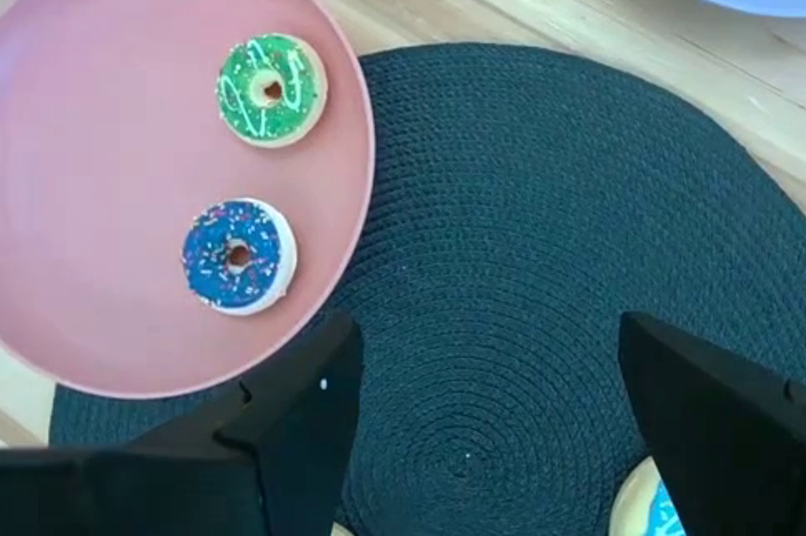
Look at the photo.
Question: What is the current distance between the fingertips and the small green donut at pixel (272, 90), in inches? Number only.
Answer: 6.6

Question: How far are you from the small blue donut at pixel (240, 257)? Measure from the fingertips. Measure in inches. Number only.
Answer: 6.2

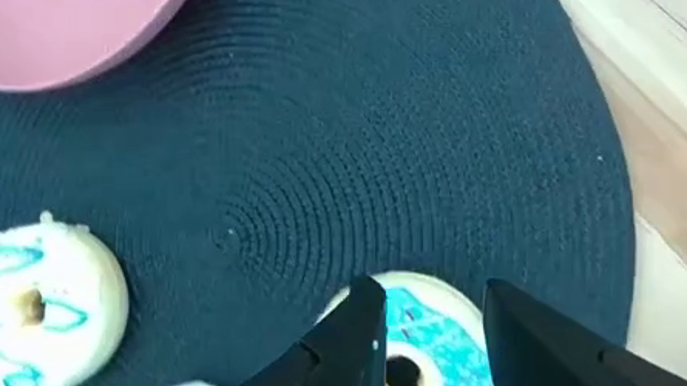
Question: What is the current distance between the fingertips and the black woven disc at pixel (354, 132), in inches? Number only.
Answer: 5.6

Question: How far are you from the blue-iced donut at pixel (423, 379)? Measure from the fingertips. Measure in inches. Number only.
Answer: 3.9

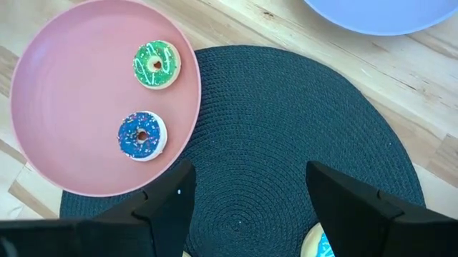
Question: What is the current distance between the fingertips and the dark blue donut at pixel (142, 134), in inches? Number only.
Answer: 6.3

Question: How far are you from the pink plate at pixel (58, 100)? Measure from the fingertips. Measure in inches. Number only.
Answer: 9.8

